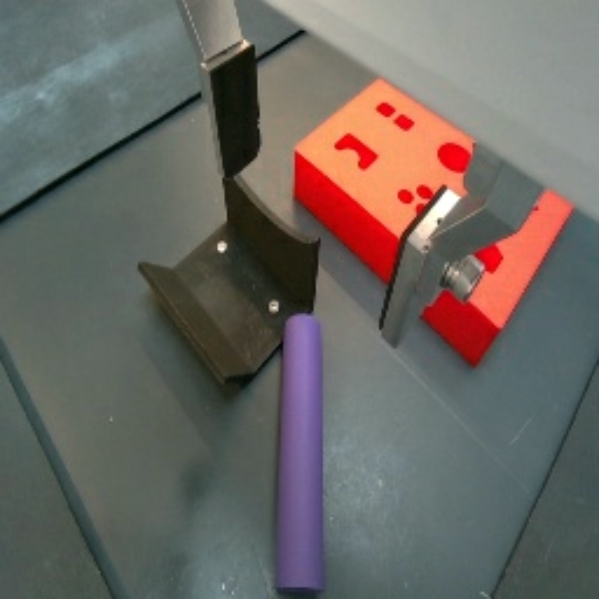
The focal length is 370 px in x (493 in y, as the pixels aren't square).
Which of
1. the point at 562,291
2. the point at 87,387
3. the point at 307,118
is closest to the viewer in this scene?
the point at 87,387

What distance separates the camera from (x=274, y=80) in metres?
0.51

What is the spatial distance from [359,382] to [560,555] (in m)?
0.16

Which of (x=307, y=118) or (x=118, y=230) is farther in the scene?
(x=307, y=118)

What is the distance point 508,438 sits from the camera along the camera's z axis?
0.29 metres

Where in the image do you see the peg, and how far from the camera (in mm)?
[300,445], 258 mm

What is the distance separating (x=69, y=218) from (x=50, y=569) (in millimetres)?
268

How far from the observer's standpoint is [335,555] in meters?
0.26

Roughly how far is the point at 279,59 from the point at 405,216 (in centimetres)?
31.8

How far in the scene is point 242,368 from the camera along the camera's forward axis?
0.984 ft

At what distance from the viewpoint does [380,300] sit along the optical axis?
35.2 cm

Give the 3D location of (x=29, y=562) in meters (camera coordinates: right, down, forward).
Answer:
(-0.161, 0.121, 0.221)

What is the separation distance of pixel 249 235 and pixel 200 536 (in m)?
0.20

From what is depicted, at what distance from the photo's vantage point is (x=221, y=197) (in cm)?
40.9

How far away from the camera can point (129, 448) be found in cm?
28.5

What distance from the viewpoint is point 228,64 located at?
161 millimetres

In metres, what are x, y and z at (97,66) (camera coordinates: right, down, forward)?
(-0.230, -0.205, 0.425)

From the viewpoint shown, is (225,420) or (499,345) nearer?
(225,420)
